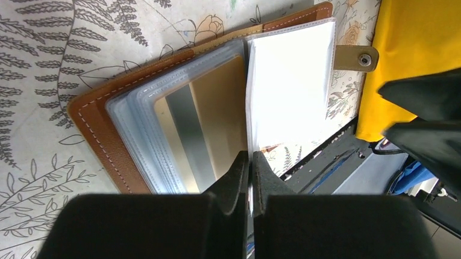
Q: Against the pale pocket page at (288, 87), is the gold credit card at (204, 129) positioned right or left in this shot? Answer in JSON.
A: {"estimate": "left"}
Q: Tell me whether the gold credit card at (204, 129) needs to go down or up in the image to reach the pale pocket page at (288, 87). Answer in JSON.
A: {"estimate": "up"}
